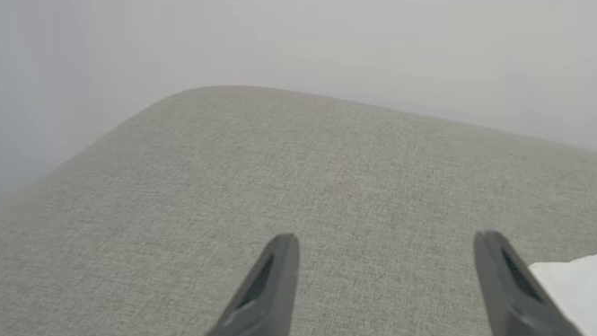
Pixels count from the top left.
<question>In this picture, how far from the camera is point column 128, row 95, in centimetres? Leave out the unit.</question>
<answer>73</answer>
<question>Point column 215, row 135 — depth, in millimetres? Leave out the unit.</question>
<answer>387</answer>
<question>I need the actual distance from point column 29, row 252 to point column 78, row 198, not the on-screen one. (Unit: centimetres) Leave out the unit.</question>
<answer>5</answer>
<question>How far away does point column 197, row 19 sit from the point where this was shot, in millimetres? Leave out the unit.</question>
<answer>620</answer>
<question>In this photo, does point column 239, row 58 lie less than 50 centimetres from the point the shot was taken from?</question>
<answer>no</answer>
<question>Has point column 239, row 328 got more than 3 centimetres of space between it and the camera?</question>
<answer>yes</answer>
